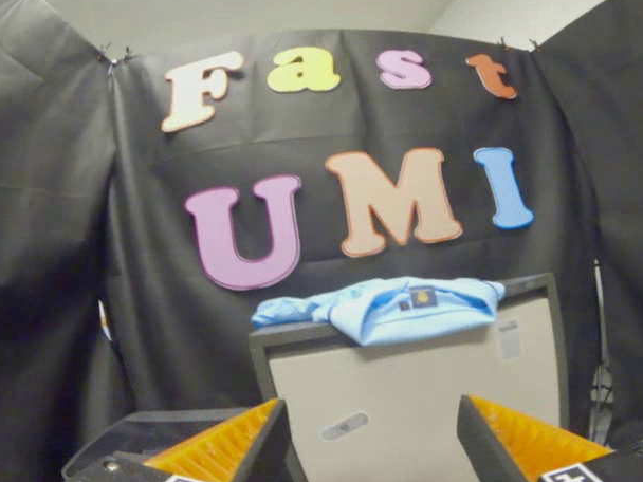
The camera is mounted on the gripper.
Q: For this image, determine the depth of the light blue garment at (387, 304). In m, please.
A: 0.34
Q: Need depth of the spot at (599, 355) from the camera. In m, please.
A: 0.86
